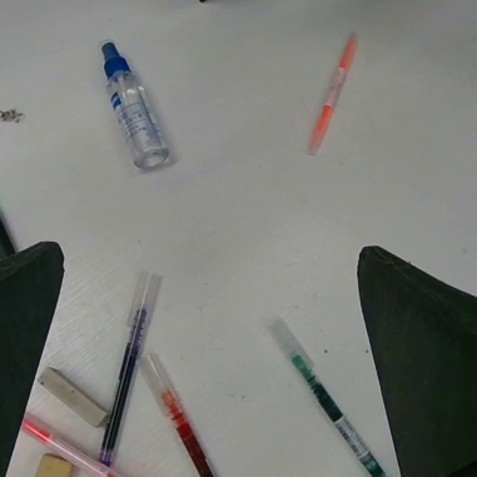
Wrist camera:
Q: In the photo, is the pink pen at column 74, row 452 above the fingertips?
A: No.
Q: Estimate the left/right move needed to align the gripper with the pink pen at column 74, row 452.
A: 9.7 centimeters left to line up with the pink pen at column 74, row 452.
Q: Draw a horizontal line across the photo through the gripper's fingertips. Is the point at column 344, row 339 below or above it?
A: In the photo, the point at column 344, row 339 is below the gripper's fingertips.
